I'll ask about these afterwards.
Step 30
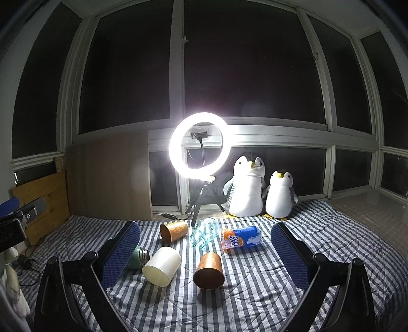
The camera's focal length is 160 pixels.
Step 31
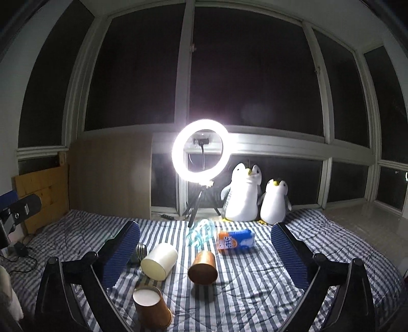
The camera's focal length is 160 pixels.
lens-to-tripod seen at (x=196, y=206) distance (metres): 0.73
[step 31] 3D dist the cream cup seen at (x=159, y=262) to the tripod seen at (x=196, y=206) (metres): 0.40
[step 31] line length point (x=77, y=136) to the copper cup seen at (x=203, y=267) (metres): 1.03
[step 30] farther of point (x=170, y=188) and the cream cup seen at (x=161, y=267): point (x=170, y=188)
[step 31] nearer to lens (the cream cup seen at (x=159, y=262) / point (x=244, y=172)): cream cup seen at (x=159, y=262)
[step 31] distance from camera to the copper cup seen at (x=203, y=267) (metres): 0.35
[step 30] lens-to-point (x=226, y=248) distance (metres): 0.49
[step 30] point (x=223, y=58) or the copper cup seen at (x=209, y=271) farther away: point (x=223, y=58)
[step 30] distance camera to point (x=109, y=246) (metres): 0.07
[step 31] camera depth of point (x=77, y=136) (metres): 0.75
